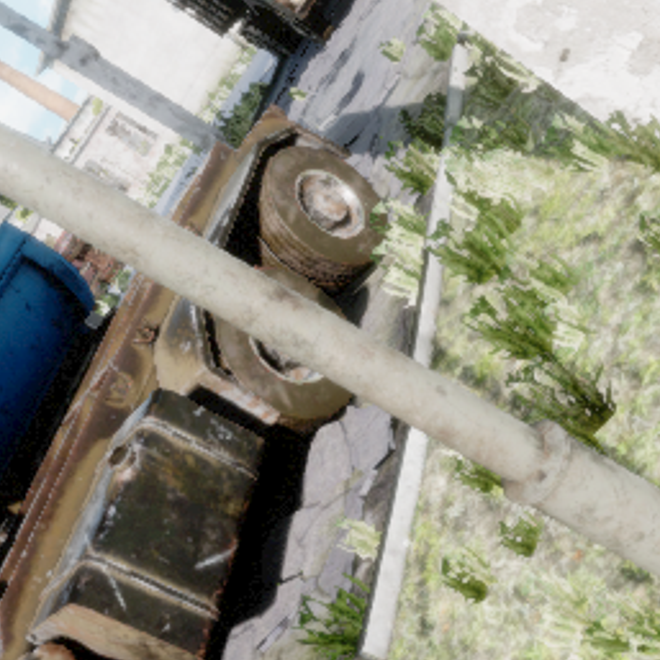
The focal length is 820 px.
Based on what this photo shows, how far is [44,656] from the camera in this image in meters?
4.48

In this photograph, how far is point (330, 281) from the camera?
7.01m

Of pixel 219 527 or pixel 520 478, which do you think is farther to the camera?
pixel 219 527

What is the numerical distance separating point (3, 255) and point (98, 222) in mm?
10117

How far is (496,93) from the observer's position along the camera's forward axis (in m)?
6.50

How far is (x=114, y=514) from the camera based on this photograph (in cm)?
446

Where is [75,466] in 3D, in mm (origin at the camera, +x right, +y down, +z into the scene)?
(-1681, 885, 5396)

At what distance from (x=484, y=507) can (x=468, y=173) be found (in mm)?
2807

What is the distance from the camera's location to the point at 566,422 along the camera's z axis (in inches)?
141

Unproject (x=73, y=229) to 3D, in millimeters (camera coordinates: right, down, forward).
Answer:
(-436, -171, 1367)

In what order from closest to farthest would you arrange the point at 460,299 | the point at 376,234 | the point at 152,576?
1. the point at 152,576
2. the point at 460,299
3. the point at 376,234

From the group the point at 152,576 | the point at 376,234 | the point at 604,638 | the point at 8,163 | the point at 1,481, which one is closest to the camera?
the point at 8,163

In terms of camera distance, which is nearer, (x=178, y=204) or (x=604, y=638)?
(x=604, y=638)

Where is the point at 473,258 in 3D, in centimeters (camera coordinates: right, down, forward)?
(89, -46, 515)

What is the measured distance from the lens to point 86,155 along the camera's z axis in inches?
2044

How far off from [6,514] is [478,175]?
7.14 meters

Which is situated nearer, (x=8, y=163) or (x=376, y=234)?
(x=8, y=163)

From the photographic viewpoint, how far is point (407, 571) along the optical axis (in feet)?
14.6

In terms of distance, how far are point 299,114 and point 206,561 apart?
11834mm

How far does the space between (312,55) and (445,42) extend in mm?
9935

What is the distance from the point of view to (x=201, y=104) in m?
40.5

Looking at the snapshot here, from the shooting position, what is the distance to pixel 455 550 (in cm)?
415

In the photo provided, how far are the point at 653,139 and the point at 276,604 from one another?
3676mm
